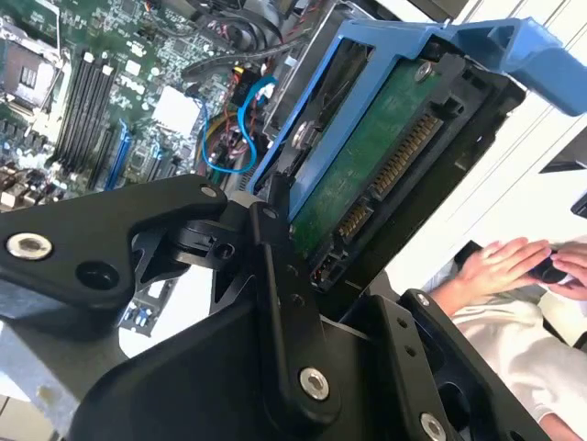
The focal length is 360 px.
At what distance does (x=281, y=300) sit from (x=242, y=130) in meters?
0.266

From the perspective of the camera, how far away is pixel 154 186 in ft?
0.322

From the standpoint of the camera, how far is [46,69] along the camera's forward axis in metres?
0.395

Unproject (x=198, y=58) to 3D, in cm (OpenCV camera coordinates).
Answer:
(-10.1, -17.3, 39.0)

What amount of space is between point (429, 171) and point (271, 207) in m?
0.050

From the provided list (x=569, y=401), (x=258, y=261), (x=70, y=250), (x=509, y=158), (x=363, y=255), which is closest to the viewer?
(x=70, y=250)

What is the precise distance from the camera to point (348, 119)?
0.128m

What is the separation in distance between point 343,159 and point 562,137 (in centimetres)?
47.4

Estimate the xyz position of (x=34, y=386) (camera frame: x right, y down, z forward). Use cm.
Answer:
(-4.5, 2.9, 6.2)

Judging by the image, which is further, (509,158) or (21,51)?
(509,158)

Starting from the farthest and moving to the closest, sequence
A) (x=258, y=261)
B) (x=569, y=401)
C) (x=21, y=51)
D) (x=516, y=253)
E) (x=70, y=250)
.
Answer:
(x=569, y=401), (x=516, y=253), (x=21, y=51), (x=258, y=261), (x=70, y=250)

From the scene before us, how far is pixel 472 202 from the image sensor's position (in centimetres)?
50.7

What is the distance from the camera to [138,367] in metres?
0.061

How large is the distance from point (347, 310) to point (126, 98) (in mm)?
398

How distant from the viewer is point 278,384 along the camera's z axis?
0.207ft

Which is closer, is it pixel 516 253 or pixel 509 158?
pixel 509 158

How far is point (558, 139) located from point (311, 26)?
1.218 ft

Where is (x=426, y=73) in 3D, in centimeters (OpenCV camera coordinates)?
(3.7, -4.0, 9.9)

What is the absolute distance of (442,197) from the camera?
0.332ft

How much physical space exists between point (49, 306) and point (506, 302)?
3.200ft

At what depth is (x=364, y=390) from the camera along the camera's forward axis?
8.1 centimetres

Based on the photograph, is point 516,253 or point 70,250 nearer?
point 70,250

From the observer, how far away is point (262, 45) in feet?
1.280
